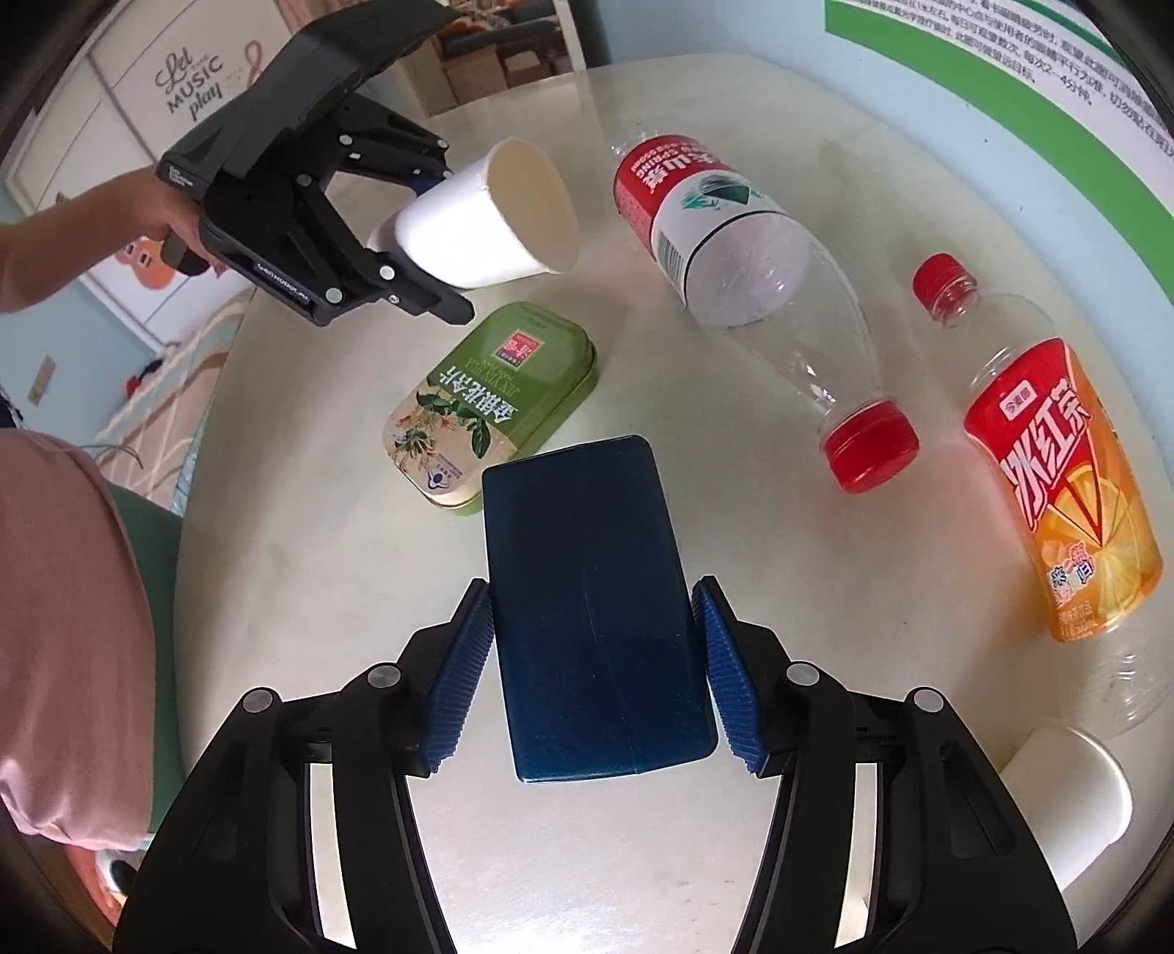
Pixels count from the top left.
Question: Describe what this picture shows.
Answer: Two black grippers are being used over a pale rounded table with plastic bottles, paper cups, a green tin and a dark blue rectangular object, while a person in a pink top is at the left.

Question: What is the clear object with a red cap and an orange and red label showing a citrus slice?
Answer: It is a plastic drink bottle.

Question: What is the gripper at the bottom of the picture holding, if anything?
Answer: It is holding a dark blue rectangular object between its two jaws.

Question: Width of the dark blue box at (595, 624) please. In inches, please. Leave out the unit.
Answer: 1.9

